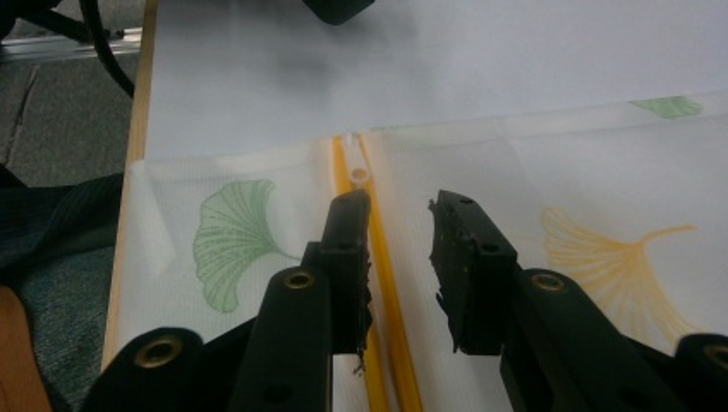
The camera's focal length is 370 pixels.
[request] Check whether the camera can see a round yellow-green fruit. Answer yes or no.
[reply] No.
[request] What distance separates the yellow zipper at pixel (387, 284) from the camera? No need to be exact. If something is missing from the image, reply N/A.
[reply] About 13 cm.
